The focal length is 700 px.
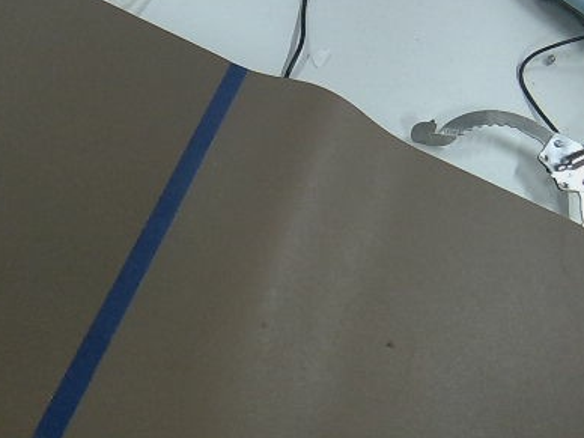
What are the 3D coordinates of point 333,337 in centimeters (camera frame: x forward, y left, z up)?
(31.5, -1.9, -5.4)

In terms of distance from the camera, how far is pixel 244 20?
0.537 metres

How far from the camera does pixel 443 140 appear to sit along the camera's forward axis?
52.1 centimetres

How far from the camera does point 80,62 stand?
1.142 feet

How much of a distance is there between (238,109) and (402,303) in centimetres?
12.9

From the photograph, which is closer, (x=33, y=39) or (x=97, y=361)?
(x=97, y=361)

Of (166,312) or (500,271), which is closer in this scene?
(166,312)

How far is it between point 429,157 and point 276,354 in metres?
0.147

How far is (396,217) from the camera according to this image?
0.357 metres

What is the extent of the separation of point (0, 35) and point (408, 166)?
21.5 cm

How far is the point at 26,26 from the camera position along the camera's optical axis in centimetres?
34.9

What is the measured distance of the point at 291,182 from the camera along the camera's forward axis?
0.349m

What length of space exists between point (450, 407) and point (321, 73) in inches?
11.77

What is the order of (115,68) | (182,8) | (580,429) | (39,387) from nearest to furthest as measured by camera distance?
(39,387) → (580,429) → (115,68) → (182,8)

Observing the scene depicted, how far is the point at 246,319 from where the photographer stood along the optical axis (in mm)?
307

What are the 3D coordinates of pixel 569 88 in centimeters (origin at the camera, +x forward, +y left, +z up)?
(60.5, -23.9, 11.3)

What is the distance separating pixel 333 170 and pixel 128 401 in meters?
0.154

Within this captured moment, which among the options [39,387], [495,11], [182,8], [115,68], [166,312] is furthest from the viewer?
[495,11]

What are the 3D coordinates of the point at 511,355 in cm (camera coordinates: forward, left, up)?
(33.7, -10.6, -6.6)

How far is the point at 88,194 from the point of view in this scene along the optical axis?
0.315 metres

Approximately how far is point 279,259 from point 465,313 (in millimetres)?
96

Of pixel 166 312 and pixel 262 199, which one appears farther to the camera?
pixel 262 199

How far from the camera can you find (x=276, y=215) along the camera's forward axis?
1.107ft
